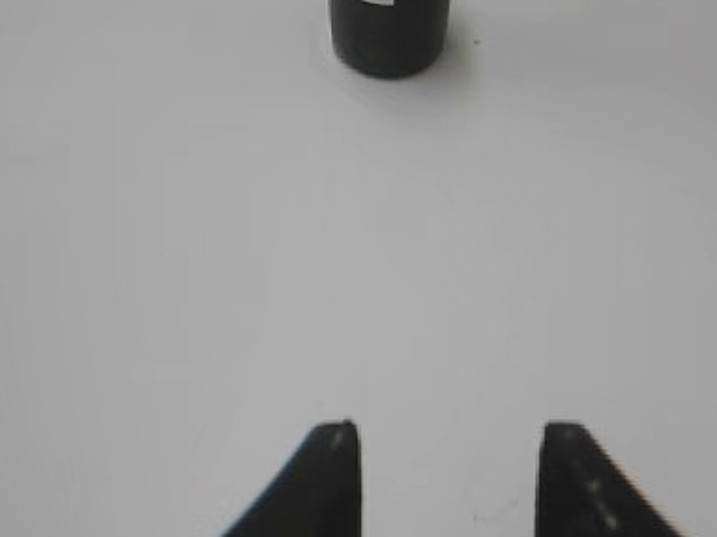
From where the camera sits, does the spot at pixel (560, 528) lie nearer than the spot at pixel (442, 356)?
Answer: yep
Estimate the camera's range to the spot at pixel (558, 58). Roughly is fine. Reply in plain English.
Answer: From where the picture was taken, the spot at pixel (558, 58) is about 477 millimeters away.
I need to know which is nearer the camera, the spot at pixel (513, 17) or the spot at pixel (386, 232). Reply in plain English.
Answer: The spot at pixel (513, 17) and the spot at pixel (386, 232) differ in depth, and the closer of them is the spot at pixel (386, 232).
distance from camera to the spot at pixel (341, 257)? Roughly is fine. Reply in plain English.
Answer: The picture puts the spot at pixel (341, 257) at a depth of 393 millimeters.
camera to the spot at pixel (418, 391) distance pls
Roughly is fine. Reply in plain English.
Answer: The picture puts the spot at pixel (418, 391) at a depth of 354 millimeters.
Length of the straight line joining the spot at pixel (418, 391) and the spot at pixel (513, 17)? Roughly is fine. Reply in plain English.
Answer: Between the spot at pixel (418, 391) and the spot at pixel (513, 17), the distance is 242 millimeters.
